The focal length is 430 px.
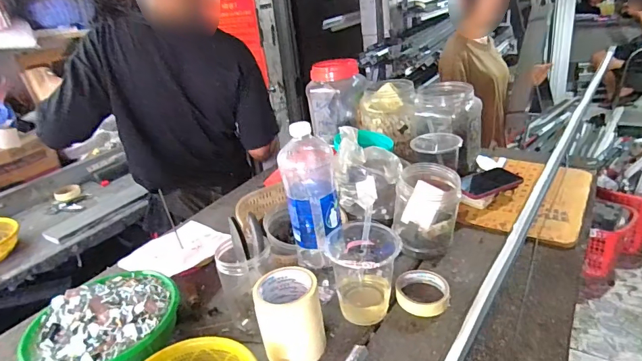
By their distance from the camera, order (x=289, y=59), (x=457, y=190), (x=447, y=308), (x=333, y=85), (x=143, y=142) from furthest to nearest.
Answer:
(x=289, y=59) → (x=333, y=85) → (x=143, y=142) → (x=457, y=190) → (x=447, y=308)

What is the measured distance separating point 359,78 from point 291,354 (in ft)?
3.09

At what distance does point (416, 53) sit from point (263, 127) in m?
1.37

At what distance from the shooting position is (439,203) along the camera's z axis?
2.750 ft

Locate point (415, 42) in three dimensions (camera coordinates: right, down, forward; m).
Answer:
(0.568, -0.829, 2.565)

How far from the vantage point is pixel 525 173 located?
113.5 centimetres

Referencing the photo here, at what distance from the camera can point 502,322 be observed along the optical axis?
2.212 ft

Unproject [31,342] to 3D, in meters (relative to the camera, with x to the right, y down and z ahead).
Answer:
(-0.461, 0.257, 0.677)

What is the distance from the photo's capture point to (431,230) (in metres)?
0.84

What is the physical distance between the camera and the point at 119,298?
2.375 ft

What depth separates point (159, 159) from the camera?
1.30 meters

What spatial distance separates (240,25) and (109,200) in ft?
3.30

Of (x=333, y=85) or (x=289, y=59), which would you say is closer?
(x=333, y=85)

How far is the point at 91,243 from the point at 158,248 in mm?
697

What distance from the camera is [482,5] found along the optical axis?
5.743 feet

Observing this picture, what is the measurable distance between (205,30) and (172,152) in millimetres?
382

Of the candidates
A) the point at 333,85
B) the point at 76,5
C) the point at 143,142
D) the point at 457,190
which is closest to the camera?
the point at 457,190

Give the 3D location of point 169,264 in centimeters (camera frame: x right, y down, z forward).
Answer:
(-32.3, 17.9, 90.5)

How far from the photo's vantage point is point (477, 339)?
64.9 cm

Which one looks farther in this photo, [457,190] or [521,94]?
[521,94]

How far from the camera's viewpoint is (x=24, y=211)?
5.401 ft

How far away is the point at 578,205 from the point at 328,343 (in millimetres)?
671
